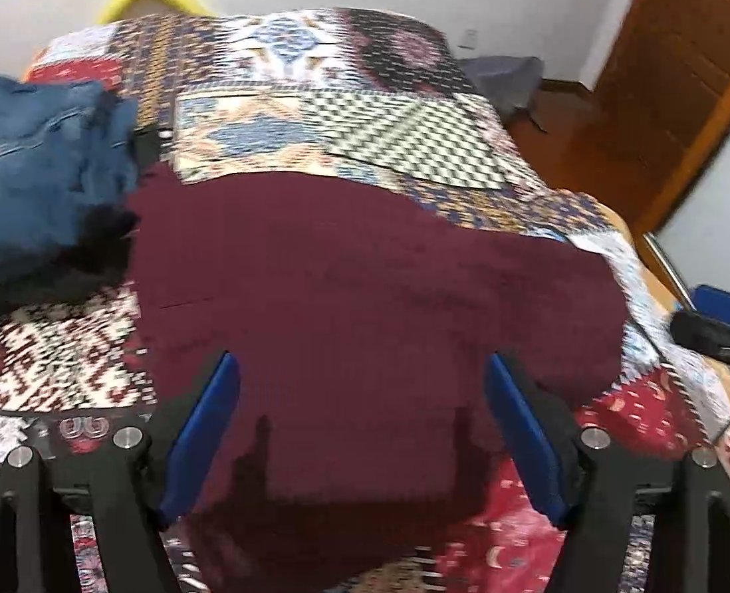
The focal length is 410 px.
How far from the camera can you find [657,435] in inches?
9.69

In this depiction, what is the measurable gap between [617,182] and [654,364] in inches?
60.39

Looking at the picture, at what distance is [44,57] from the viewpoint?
1.358 ft

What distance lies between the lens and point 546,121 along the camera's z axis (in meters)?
1.626

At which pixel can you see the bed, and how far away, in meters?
[334,133], 0.494 meters

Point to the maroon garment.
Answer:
[362,300]

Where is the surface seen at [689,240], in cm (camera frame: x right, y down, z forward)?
(105.8, -14.7, 101.5)

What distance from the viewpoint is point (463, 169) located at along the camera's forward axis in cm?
53.5

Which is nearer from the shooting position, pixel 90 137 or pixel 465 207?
pixel 90 137

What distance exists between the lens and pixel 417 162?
50.6cm

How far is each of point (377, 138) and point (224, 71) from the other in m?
0.249

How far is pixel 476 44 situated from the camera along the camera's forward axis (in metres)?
1.451

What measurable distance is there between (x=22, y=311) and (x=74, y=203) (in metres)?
0.142

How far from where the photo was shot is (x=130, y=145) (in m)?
0.306

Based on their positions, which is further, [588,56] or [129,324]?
[588,56]

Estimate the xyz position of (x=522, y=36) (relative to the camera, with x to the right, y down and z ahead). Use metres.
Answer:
(0.723, -1.147, 1.467)

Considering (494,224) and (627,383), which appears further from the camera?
(494,224)

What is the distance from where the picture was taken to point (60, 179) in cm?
25.0

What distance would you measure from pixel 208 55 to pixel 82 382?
50.7 cm
